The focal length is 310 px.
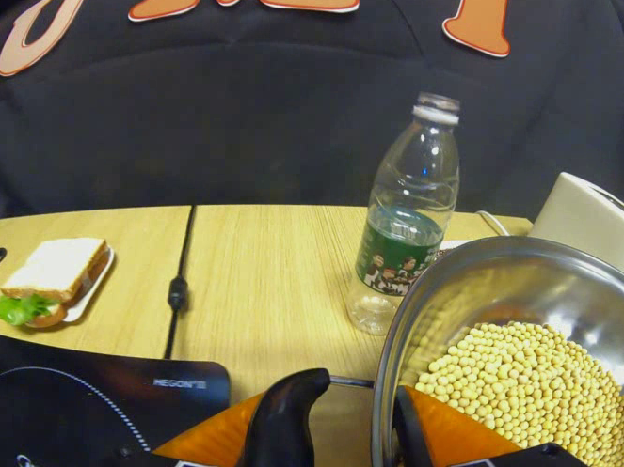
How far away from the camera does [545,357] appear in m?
0.155

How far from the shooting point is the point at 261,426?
84 millimetres

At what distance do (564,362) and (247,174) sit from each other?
49.8cm

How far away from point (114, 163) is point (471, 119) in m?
0.616

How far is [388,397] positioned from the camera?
0.095 meters

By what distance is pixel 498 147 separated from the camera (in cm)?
47.4

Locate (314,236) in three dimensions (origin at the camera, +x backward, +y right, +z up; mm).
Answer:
(-421, 4, -4)

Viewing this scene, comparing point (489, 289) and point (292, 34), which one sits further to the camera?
point (292, 34)

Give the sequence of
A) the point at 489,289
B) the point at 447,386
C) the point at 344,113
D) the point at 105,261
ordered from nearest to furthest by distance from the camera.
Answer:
the point at 447,386, the point at 489,289, the point at 105,261, the point at 344,113

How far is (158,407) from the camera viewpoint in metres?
0.137

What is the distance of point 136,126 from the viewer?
1.289 feet

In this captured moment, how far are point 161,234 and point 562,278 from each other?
0.475 m

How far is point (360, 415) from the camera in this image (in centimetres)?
19.7

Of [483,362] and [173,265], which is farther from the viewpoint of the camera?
[173,265]

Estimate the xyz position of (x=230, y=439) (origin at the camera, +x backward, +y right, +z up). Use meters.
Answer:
(-0.079, -0.030, -0.080)

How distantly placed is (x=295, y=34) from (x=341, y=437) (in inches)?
20.25

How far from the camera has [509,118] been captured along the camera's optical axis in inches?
17.02

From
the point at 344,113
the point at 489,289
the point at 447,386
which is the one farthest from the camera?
the point at 344,113

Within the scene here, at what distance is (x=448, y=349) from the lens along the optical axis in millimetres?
175

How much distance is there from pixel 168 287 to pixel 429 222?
27.4 cm

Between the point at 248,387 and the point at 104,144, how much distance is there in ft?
1.560

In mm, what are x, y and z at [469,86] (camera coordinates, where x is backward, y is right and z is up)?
(-393, 250, 283)

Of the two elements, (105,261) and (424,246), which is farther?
(105,261)
